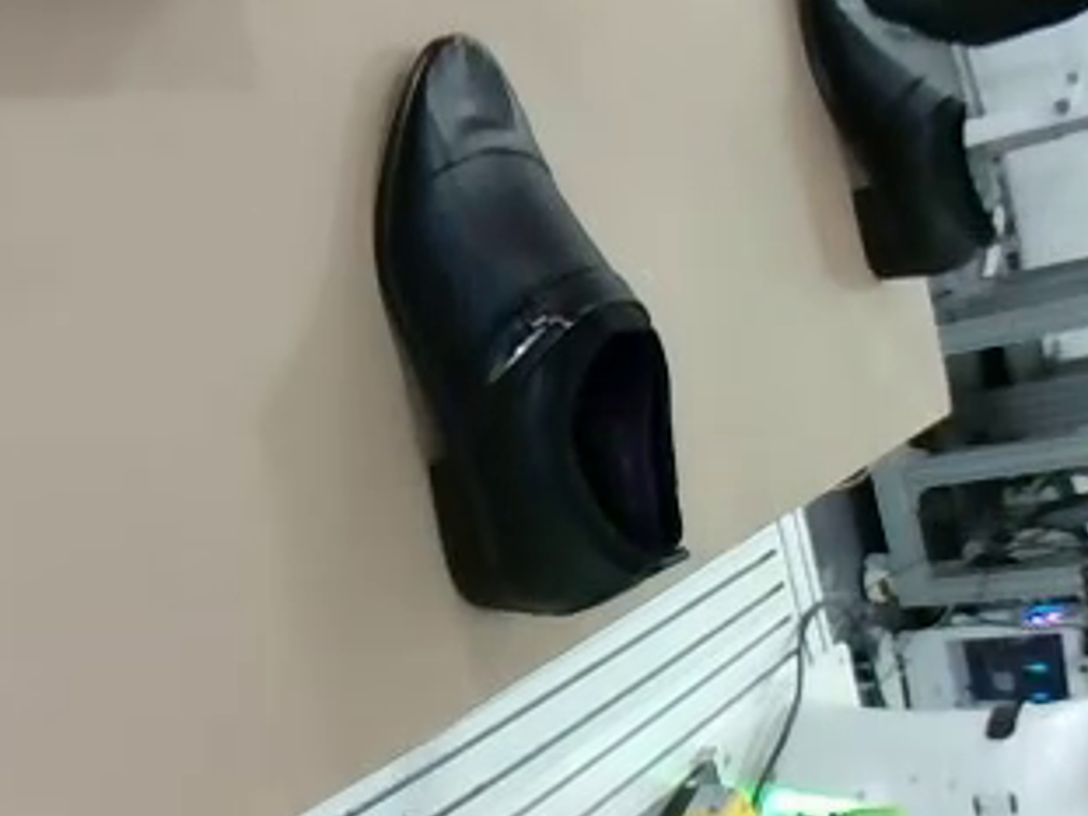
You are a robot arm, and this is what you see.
### How much jaw opening does the black shoe at column 537, row 355 require? Tell me briefly.
The breadth of the black shoe at column 537, row 355 is about 0.10 metres.

### What's the z-distance of the black shoe at column 537, row 355 from the camera? Tell me briefly.
The depth of the black shoe at column 537, row 355 is 0.52 metres.

